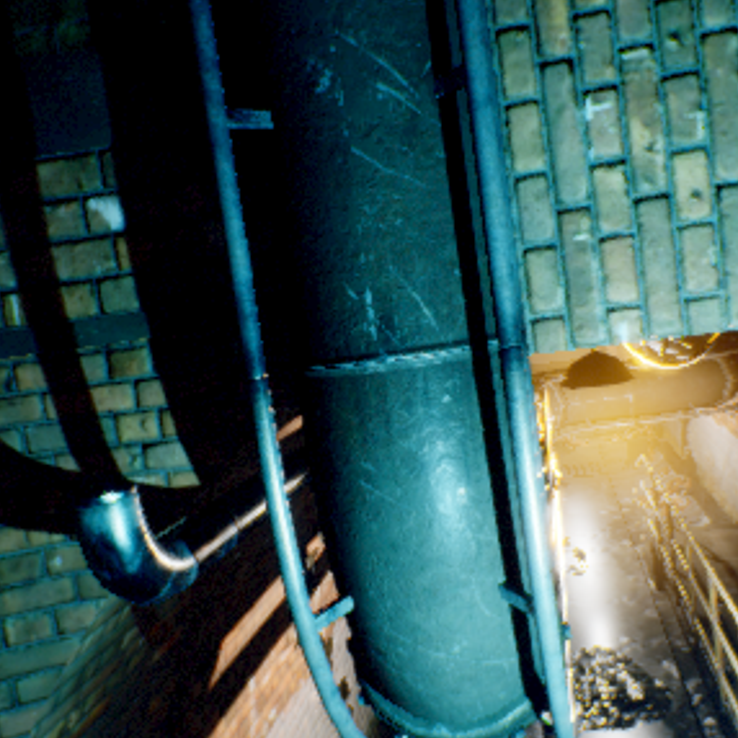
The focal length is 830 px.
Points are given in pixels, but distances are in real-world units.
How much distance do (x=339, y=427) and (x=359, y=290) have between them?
0.91 feet

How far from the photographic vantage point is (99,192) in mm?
2360

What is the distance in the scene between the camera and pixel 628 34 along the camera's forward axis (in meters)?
1.92

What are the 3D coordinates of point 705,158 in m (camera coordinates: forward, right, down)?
(1.92, 0.79, -0.49)

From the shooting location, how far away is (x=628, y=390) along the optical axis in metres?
7.36

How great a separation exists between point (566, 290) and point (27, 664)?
1.90 m

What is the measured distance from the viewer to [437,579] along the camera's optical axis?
5.47 feet

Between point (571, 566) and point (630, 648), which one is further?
point (571, 566)

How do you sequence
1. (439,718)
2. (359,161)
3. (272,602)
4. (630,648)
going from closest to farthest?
1. (359,161)
2. (439,718)
3. (272,602)
4. (630,648)

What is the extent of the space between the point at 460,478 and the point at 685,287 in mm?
778

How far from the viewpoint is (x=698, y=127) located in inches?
75.4

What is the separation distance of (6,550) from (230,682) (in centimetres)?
248

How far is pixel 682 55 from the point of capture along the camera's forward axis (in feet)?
6.25

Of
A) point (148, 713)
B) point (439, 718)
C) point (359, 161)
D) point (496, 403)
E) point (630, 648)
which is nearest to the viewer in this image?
point (359, 161)

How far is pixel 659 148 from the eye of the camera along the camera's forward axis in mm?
1937

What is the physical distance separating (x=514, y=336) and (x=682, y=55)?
899mm

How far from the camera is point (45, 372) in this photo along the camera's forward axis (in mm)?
2420

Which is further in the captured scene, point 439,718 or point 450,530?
point 439,718

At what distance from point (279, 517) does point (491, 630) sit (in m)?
0.52

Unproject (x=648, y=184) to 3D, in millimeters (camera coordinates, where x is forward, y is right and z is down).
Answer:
(1949, 668, -435)

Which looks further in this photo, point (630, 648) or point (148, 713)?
point (630, 648)

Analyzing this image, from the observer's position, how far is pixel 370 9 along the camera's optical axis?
1.55 metres

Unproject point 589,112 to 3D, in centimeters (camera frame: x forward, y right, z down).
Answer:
(196, 53, -61)
